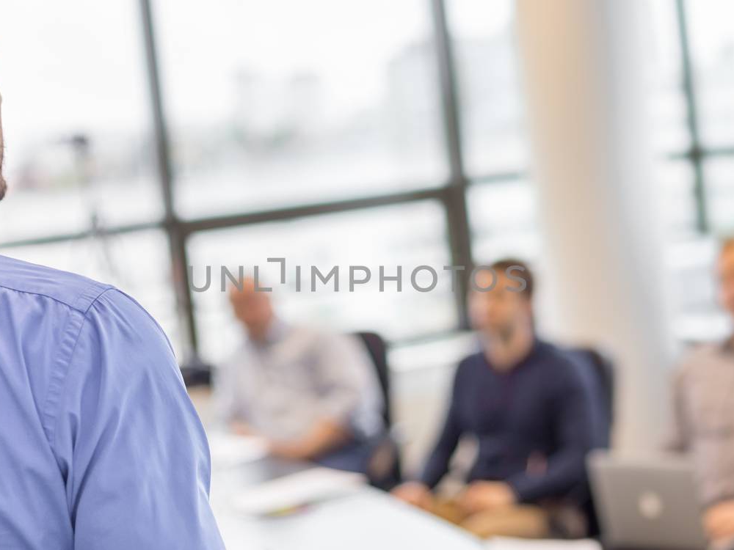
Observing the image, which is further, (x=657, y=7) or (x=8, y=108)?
(x=657, y=7)

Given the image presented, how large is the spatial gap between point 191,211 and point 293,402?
4.89ft

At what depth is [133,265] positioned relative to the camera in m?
5.26

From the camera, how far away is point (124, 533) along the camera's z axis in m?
0.82

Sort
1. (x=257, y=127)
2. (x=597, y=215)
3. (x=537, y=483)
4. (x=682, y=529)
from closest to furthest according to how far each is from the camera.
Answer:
(x=682, y=529)
(x=537, y=483)
(x=597, y=215)
(x=257, y=127)

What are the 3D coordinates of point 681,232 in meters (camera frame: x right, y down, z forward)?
(1.82, -0.24, 6.26)

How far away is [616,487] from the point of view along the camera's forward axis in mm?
2697

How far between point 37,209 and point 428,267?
76.4 inches

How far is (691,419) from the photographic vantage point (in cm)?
330

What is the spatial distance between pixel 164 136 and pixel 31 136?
2.04 ft

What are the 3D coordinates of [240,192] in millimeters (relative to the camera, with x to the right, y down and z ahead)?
(-642, -418, 5442)

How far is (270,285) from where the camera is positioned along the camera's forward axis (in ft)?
14.9

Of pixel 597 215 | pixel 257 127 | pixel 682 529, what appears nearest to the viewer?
pixel 682 529

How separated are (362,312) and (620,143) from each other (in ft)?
5.94

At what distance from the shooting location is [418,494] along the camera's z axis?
10.9 feet

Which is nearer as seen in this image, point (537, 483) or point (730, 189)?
point (537, 483)

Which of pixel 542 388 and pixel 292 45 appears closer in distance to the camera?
pixel 542 388

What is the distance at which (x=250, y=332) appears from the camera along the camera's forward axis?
4237 mm

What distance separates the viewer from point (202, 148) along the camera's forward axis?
5366mm

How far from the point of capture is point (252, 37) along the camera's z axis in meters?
5.43

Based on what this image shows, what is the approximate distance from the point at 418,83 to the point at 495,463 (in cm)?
283

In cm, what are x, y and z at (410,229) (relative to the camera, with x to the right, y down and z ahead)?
(23, -25, 578)

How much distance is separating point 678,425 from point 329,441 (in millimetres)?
1251
